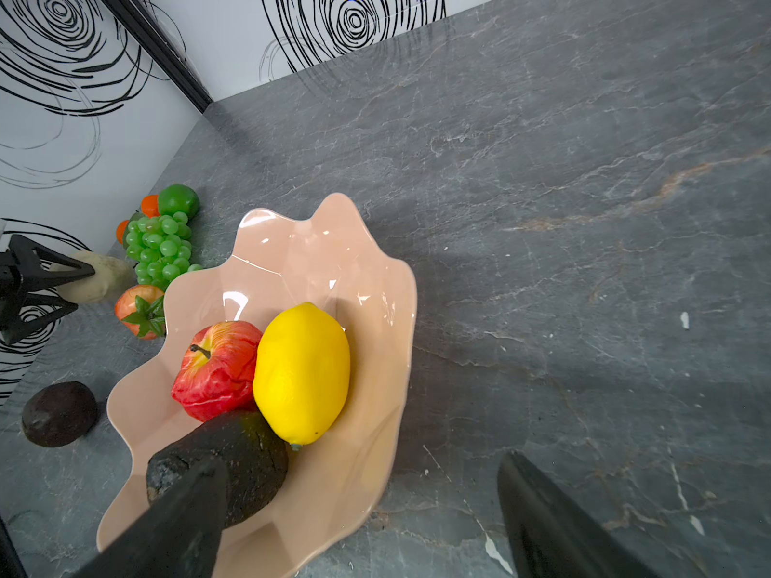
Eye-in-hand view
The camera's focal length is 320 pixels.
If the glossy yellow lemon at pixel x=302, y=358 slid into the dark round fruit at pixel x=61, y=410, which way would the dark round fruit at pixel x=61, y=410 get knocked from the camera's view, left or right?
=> left
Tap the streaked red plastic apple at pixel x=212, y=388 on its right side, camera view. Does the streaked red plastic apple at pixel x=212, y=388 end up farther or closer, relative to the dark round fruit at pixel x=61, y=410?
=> closer
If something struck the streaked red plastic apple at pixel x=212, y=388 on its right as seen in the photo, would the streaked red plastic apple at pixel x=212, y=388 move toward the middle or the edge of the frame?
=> the edge
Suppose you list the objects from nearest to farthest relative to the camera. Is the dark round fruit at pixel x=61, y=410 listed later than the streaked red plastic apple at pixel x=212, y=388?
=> yes
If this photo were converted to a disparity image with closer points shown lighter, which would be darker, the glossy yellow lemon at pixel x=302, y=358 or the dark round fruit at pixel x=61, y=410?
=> the dark round fruit
